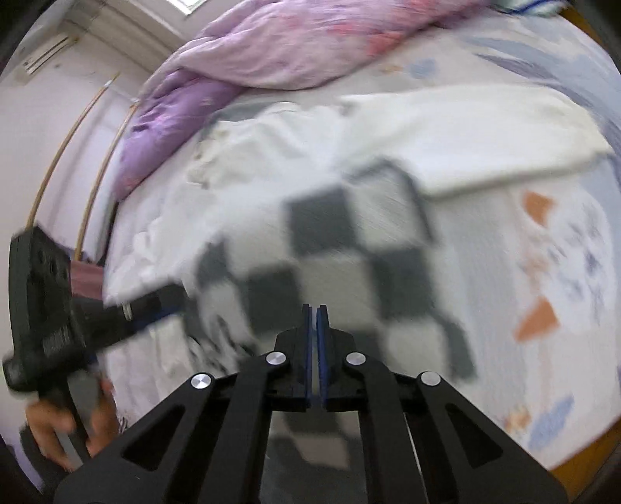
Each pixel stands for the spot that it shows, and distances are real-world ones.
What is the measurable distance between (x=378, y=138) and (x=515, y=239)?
23.2 centimetres

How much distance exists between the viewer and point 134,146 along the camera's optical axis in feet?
2.42

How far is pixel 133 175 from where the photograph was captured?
2.423 feet

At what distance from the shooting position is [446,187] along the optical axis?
23.9cm

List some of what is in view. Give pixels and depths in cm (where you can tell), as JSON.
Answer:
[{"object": "white jacket", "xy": [466, 128], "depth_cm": 24.3}, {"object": "sweater", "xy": [342, 240]}, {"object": "floral sheet", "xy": [551, 271]}]

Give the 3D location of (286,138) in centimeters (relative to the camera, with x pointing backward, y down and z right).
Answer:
(-40.0, -20.6, -4.1)

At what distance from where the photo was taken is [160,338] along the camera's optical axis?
370 millimetres

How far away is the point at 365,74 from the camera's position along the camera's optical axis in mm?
376

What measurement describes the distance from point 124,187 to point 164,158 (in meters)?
0.32

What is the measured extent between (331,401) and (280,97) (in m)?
0.57

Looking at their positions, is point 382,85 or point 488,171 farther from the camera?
point 382,85

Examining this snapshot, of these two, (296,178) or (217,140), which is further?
(217,140)

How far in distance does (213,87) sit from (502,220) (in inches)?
29.13

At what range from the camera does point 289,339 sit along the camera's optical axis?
115 mm

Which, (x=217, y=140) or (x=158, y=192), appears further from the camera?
(x=158, y=192)

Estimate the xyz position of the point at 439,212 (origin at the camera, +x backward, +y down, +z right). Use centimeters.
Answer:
(-25.1, -4.8, 15.3)

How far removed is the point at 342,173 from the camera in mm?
328

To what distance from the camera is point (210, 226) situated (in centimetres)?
44.4
